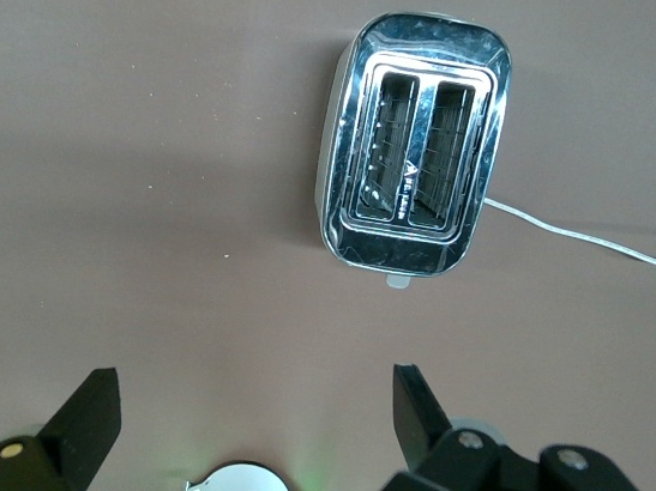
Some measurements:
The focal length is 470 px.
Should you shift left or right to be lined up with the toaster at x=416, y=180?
right

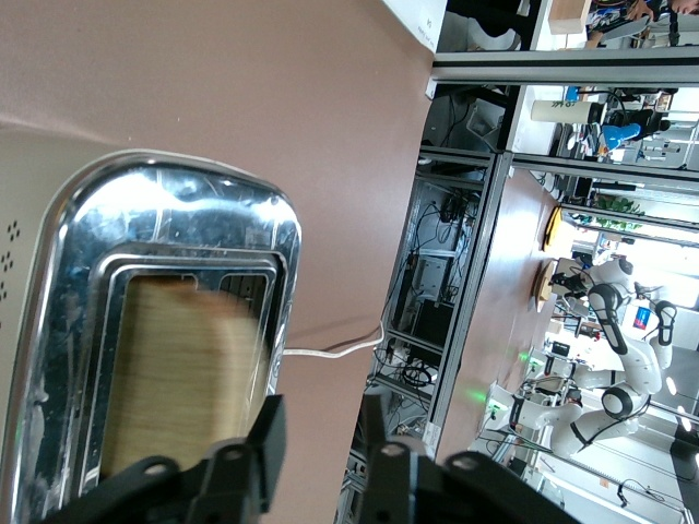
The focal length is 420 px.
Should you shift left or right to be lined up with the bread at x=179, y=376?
left

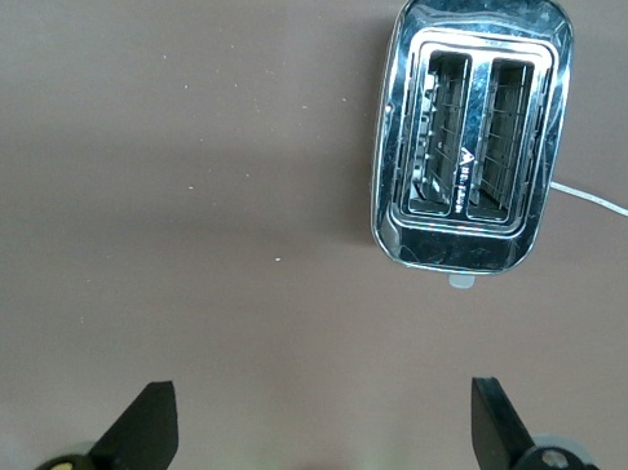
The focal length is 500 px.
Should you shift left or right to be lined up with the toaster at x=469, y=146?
right

